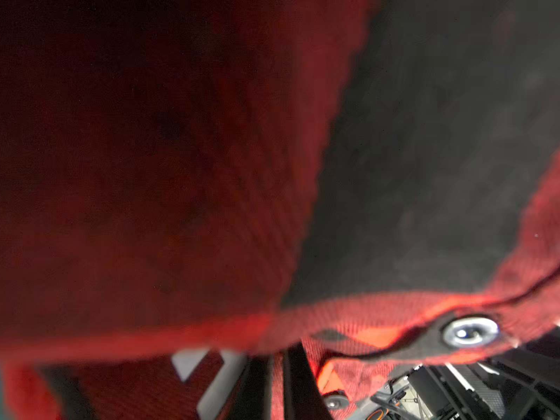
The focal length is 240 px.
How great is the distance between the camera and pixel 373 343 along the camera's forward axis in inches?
3.82

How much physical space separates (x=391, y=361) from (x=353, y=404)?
0.038 m

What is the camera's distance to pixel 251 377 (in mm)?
68

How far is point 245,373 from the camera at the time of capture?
70 millimetres

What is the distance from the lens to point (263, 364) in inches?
2.85

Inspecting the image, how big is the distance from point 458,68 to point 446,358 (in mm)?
115

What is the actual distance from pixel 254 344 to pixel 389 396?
400mm

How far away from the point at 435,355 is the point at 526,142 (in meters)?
0.096

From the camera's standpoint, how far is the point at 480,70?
1.65 inches

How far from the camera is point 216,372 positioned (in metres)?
0.077

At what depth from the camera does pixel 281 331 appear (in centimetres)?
7.9

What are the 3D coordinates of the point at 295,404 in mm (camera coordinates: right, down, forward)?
(4, 46, 61)

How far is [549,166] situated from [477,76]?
2.4cm

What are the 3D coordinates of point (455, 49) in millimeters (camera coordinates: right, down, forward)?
(31, -26, 41)

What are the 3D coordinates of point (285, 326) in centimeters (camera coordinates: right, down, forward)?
(0.2, 3.6, 7.9)

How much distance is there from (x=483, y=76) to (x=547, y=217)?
35 millimetres

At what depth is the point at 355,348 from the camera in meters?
0.099

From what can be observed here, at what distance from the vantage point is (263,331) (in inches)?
3.02
